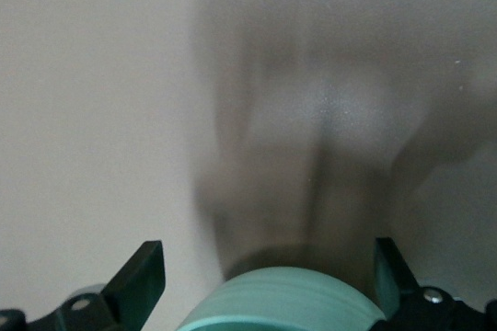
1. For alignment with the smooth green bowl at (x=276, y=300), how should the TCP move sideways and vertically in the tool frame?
right: 0.003 m / down: 0.014 m
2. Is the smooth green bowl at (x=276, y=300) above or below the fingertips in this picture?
below
